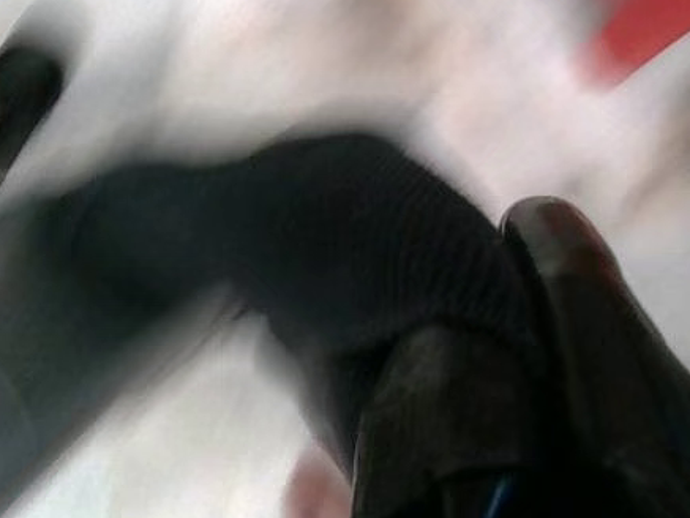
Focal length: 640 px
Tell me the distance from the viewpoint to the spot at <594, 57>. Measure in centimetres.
Approx. 65.9 cm
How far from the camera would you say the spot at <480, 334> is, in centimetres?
Approx. 6.0 cm
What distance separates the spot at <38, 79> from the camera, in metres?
Approx. 0.641 m
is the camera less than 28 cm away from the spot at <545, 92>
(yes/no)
No
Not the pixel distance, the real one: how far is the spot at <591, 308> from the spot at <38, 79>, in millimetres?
Approx. 687 mm
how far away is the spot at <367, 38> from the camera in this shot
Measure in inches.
Approx. 26.3 in
